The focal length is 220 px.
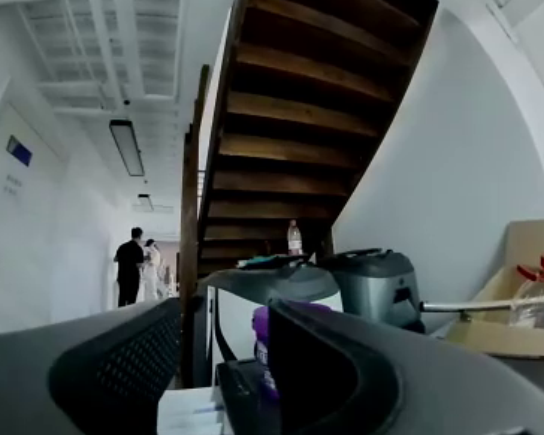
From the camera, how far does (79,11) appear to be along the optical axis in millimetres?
717

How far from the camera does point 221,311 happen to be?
2.859 feet

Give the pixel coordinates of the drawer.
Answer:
[190, 416]

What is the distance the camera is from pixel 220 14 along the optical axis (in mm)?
903

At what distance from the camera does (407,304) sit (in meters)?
1.216

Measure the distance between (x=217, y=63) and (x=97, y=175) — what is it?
94.15 inches

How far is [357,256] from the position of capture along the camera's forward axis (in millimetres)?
1366

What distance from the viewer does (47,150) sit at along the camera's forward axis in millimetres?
1216

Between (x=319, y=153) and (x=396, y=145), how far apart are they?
56.4 cm

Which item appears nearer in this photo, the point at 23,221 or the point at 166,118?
the point at 23,221

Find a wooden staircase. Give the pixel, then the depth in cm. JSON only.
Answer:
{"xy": [313, 102], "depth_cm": 137.6}

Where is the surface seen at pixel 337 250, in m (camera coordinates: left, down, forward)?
(-0.603, 0.306, 2.121)

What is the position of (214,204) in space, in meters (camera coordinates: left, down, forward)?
(0.433, -0.099, 1.671)

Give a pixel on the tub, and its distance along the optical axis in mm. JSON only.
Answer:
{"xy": [260, 341], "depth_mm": 423}

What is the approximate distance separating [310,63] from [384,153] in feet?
2.843

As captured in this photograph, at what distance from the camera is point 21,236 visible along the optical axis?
0.988m

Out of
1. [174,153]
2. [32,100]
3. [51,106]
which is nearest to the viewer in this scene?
[32,100]

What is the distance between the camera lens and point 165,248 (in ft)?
14.769

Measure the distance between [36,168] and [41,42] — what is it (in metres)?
0.953

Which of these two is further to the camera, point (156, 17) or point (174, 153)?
point (174, 153)
